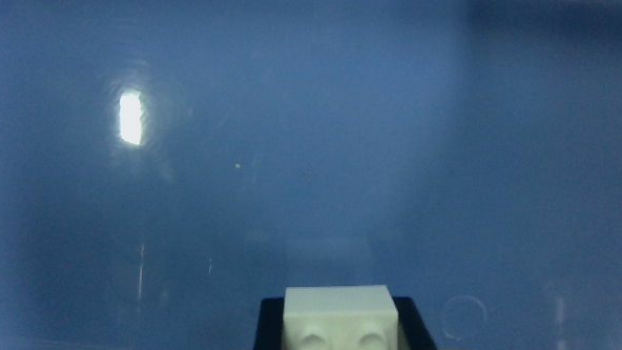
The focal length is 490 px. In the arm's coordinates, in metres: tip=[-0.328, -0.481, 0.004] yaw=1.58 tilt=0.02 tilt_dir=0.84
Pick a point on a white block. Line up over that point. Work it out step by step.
White block: pixel (340, 329)
Spot straight below the gripper: (335, 328)
Gap right in the picture ≈ 0.000 m
Gap up in the picture ≈ 0.011 m
Picture right, in the arm's axes = (cos(yaw), sin(yaw)) = (cos(1.58), sin(1.58)) = (-0.009, 1.000)
Picture up, in the arm's axes = (-sin(yaw), cos(yaw)) = (-1.000, -0.009)
Move = gap right × picture right + gap up × picture up = 0.000 × (-0.009, 1.000) + 0.011 × (-1.000, -0.009) = (-0.011, 0.000) m
Goal = tip + move = (-0.328, -0.481) + (-0.011, 0.000) = (-0.339, -0.481) m
Length of the move = √((-0.011)² + 0.000²) = 0.011 m
Already lined up (within 0.02 m)? 0.011 < 0.02, so yes
